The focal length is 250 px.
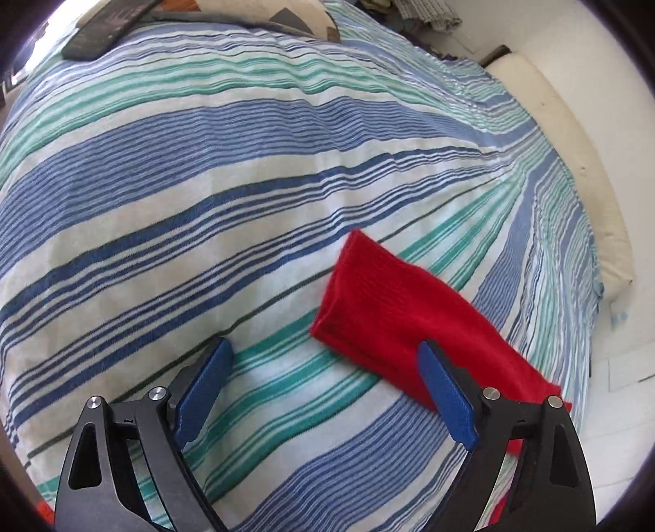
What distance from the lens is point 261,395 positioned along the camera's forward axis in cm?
9.3

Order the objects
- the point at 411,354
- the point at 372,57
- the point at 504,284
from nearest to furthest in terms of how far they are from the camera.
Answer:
the point at 411,354 → the point at 504,284 → the point at 372,57

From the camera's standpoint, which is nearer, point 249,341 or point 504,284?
point 249,341

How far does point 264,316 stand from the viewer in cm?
10.5

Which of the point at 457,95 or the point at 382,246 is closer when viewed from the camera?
the point at 382,246

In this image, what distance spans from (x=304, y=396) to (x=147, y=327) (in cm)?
7.0

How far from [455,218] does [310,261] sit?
14.8 centimetres

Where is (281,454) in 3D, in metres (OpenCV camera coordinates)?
(-0.017, 0.075, 0.085)

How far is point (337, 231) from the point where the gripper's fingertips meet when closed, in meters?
0.058

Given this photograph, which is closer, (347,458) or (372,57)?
(347,458)

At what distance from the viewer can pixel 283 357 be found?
0.102 meters

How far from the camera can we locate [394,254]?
15.1 centimetres

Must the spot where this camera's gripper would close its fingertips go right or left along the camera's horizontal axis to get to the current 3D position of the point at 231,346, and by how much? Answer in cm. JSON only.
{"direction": "left", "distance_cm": 3.7}

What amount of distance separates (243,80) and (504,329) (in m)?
0.307

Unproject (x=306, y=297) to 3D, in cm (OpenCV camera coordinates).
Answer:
(-0.8, 1.1, 11.6)

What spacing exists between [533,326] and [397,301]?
0.266m

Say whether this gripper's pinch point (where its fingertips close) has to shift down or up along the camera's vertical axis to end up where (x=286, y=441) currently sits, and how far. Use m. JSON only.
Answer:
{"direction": "down", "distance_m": 0.035}

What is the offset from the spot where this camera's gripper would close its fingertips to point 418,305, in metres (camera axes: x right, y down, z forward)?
(0.054, -0.016, 0.005)

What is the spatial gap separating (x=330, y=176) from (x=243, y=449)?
0.501 ft

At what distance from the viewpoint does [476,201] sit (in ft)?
0.796

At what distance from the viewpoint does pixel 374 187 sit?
0.165 meters

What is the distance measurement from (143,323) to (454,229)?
22.0 centimetres

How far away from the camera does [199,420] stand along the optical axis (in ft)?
0.222

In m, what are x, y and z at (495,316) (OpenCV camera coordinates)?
(0.153, 0.039, 0.186)

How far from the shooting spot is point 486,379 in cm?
14.0

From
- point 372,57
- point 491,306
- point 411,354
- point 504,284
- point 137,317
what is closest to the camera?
point 137,317

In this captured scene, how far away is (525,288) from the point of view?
25.8 cm
